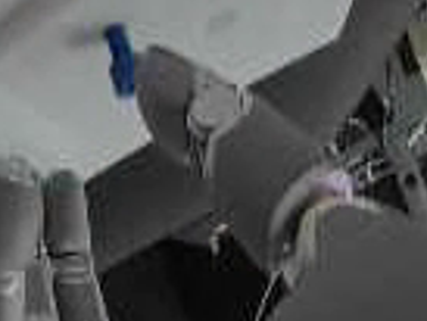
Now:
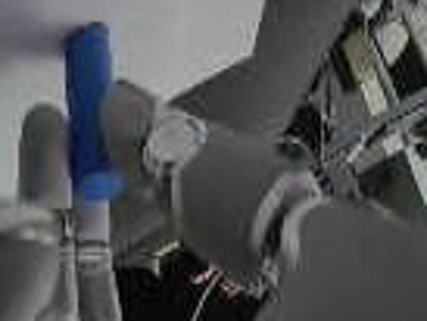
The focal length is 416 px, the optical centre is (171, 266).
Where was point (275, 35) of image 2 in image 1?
[357, 22]
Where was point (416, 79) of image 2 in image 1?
out of view
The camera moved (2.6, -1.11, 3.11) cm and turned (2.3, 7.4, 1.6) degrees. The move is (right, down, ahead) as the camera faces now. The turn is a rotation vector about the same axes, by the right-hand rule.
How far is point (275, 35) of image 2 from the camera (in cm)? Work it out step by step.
Same point in image 1: (357, 22)
Lens distortion: too large to triangulate
Depth by eye ≈ 22.8 cm
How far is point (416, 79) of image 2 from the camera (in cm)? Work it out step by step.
Same point in image 1: out of view, so can't triangulate
Depth by eye ≈ 126.5 cm
